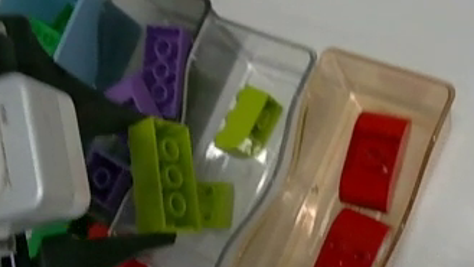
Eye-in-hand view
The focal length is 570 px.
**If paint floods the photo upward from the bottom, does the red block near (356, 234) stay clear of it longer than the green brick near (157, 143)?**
No

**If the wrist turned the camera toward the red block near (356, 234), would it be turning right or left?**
Right

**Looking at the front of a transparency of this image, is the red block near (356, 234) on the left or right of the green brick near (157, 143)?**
Right

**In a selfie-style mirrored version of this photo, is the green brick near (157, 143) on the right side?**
Yes

